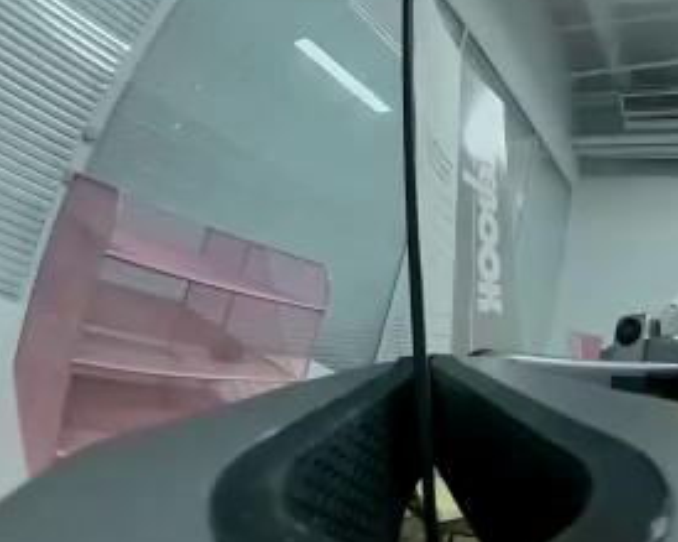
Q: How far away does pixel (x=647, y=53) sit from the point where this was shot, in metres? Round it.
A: 1.84
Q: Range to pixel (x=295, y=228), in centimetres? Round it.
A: 109
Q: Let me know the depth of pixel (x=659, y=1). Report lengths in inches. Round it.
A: 56
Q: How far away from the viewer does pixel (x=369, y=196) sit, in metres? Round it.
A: 1.25
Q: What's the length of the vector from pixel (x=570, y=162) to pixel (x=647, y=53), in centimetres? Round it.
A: 108
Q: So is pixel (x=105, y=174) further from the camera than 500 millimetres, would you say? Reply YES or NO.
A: YES
